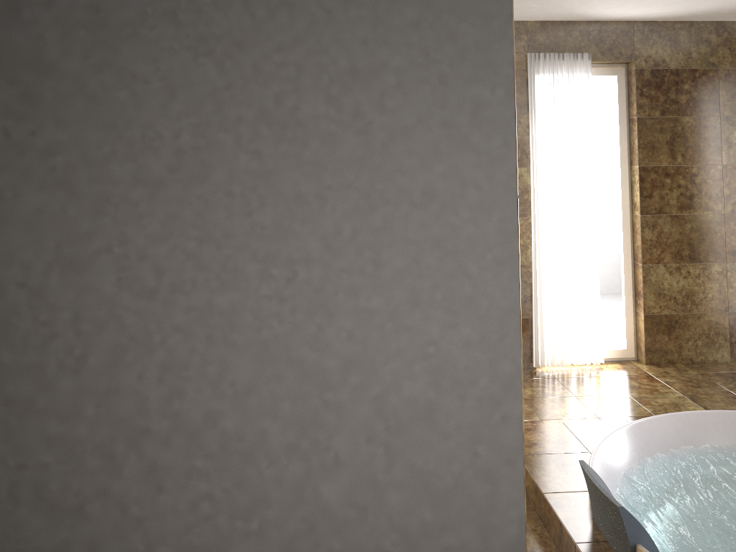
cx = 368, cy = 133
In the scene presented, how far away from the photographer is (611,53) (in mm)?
4566

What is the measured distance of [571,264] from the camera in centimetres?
443

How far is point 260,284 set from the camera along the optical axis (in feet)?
1.88

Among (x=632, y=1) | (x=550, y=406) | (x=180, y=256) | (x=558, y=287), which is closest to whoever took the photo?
(x=180, y=256)

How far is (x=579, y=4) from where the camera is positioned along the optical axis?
4.10 meters

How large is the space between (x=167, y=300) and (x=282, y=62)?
0.24 metres

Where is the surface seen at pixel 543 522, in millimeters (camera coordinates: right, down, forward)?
(710, 1575, 2510)

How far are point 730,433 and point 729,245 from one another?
1.85m

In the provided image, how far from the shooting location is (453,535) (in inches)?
22.6

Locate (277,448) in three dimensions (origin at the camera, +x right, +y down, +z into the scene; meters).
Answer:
(-0.08, 0.29, 0.57)

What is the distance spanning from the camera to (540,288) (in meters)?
4.38

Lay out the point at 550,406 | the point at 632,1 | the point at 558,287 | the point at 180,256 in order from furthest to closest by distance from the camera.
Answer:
the point at 558,287 > the point at 632,1 > the point at 550,406 > the point at 180,256

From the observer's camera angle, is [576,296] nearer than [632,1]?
No

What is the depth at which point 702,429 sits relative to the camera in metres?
3.05

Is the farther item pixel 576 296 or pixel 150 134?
pixel 576 296

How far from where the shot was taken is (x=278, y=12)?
1.93 ft

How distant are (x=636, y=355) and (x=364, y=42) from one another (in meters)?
4.78

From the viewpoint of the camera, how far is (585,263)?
14.5 ft

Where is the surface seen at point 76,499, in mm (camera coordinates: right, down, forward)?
(-260, 327, 554)

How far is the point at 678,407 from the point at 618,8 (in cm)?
254

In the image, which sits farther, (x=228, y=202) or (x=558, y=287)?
(x=558, y=287)

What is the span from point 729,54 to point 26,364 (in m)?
5.11

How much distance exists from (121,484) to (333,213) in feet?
1.01
